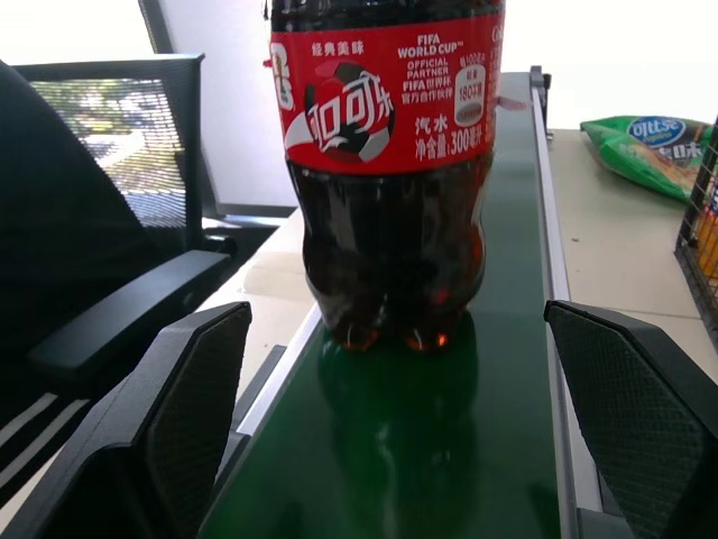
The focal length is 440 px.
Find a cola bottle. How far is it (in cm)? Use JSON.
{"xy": [387, 83], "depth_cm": 10.4}
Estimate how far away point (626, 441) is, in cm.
7.2
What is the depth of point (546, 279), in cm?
17.6
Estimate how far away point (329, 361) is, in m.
0.15
